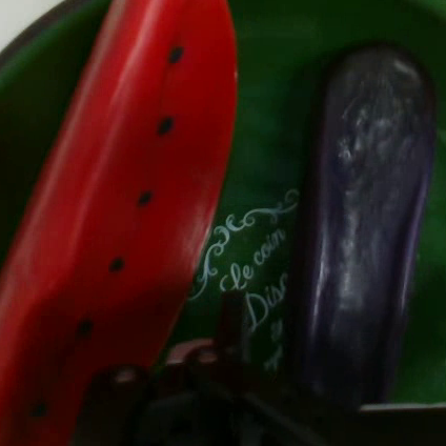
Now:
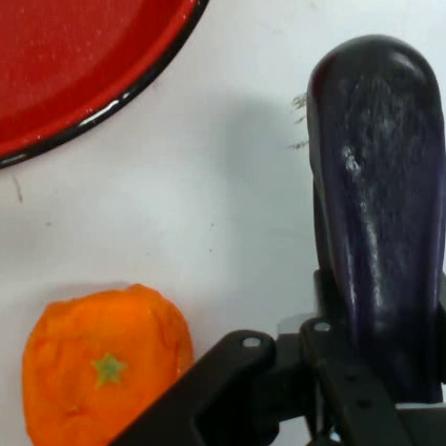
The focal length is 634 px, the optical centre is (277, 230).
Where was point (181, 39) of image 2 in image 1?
out of view
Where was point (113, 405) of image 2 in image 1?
out of view
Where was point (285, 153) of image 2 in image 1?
out of view
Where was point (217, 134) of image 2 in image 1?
out of view
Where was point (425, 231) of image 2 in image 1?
moved
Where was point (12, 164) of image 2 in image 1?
out of view
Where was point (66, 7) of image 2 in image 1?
out of view
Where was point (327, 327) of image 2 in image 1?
on the gripper
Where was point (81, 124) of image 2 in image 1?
out of view
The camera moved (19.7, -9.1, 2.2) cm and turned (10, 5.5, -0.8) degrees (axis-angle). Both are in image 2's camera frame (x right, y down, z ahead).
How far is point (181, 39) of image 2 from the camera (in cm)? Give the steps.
Match in image 1: out of view, so can't triangulate
Depth by eye ≈ 23.1 cm
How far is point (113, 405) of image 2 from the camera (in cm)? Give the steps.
Match in image 1: out of view, so can't triangulate
Depth by eye ≈ 18.0 cm
